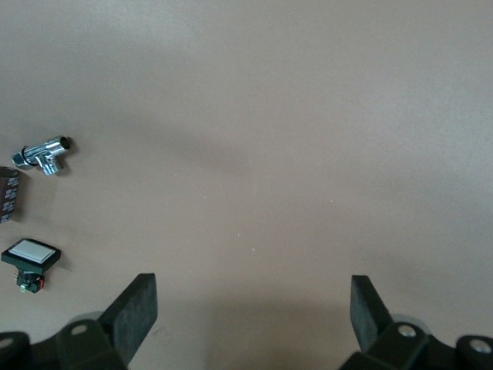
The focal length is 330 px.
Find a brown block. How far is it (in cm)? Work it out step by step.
Location: (8, 194)
Endpoints: (8, 167), (8, 219)
Apparent size = 219 - 167 = 52 px
True size: about 6.3 cm
Depth = focal length * true size / apparent size = 330 * 6.3 / 52 = 40.0 cm
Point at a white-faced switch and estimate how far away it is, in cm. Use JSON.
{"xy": [30, 255], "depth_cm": 38.7}
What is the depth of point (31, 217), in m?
0.403
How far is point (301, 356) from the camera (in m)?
0.430
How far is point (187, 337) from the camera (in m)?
0.431
